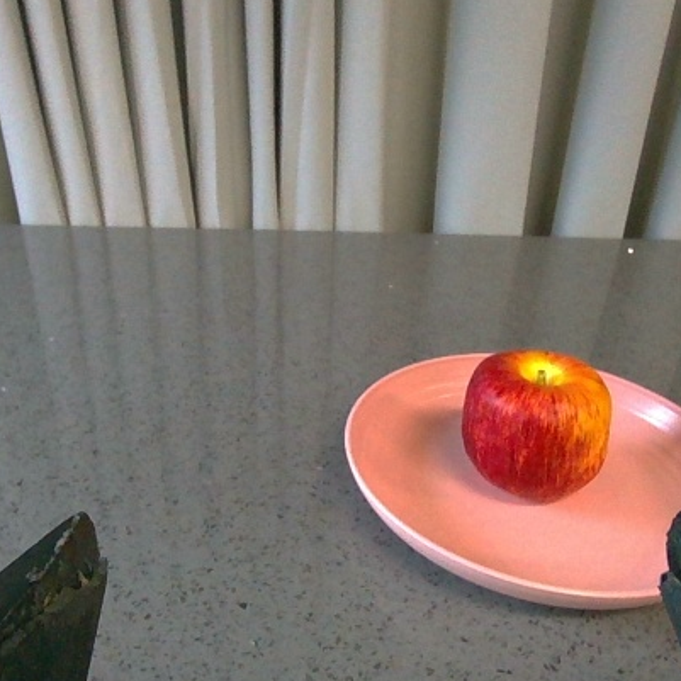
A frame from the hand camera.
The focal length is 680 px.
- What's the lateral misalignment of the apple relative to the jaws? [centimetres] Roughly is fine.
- right: 9 centimetres
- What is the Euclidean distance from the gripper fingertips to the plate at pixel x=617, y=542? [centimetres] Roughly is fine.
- 26 centimetres
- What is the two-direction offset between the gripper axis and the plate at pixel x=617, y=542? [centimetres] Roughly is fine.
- right: 13 centimetres and down: 15 centimetres
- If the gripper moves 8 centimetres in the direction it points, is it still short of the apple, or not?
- yes
